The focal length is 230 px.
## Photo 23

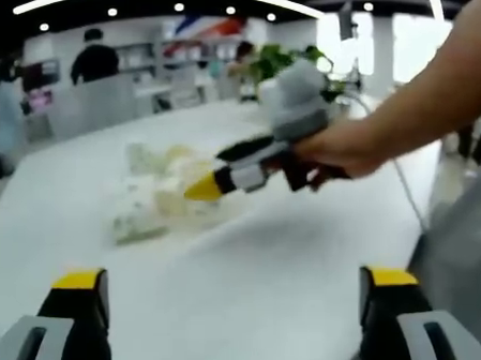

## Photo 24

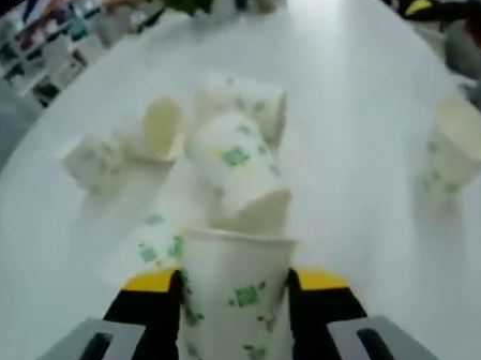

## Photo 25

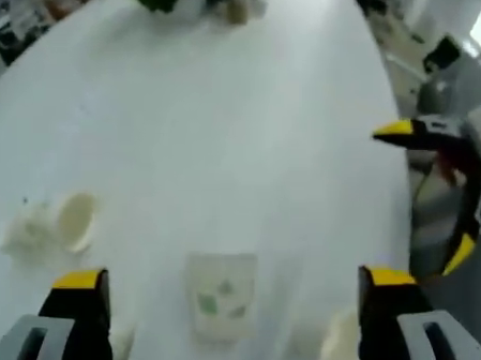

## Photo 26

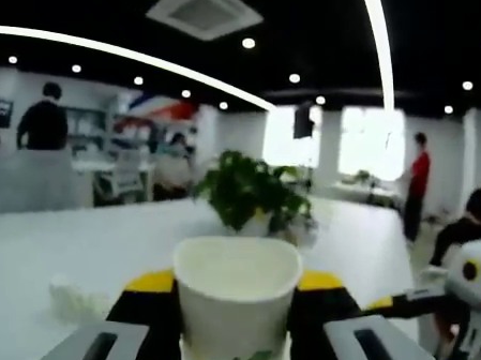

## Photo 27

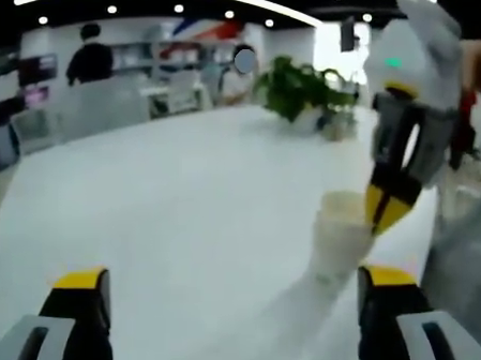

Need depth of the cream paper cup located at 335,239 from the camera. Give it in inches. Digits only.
8.2
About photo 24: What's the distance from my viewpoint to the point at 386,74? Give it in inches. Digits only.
11.2
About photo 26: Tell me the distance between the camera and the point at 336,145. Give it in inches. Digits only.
209.0
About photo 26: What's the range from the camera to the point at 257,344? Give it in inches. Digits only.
3.1
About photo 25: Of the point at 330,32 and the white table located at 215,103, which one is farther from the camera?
point at 330,32
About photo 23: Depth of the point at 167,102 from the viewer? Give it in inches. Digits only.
109.1
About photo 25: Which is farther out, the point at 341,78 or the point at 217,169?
point at 341,78
